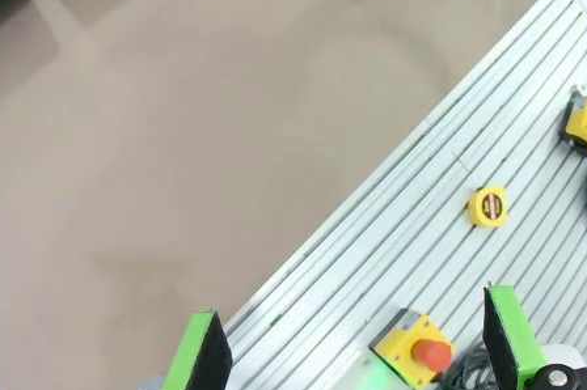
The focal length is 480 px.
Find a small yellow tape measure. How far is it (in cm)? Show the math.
Location: (486, 206)
Endpoints: (487, 187), (487, 227)
Size in the image = 227 - 187 = 40 px
Real size ~ 5.7 cm
Depth = focal length * real size / size in the image = 480 * 5.7 / 40 = 68.4 cm
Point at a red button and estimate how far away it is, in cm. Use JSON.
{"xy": [431, 354], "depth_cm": 52.2}
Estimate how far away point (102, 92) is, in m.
0.392
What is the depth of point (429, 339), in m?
0.552
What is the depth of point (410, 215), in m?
0.647
